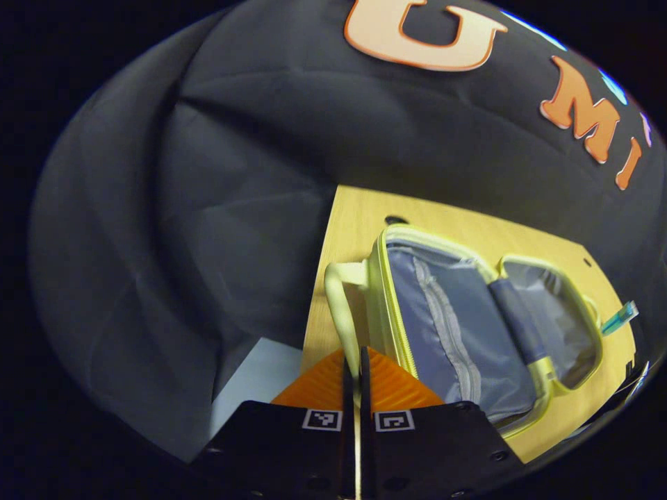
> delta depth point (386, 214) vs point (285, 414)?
approximately 402 millimetres
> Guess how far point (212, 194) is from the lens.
approximately 451 millimetres
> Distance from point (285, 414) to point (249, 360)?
approximately 912 millimetres
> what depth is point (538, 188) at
approximately 424 millimetres
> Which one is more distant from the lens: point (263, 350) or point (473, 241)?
point (263, 350)
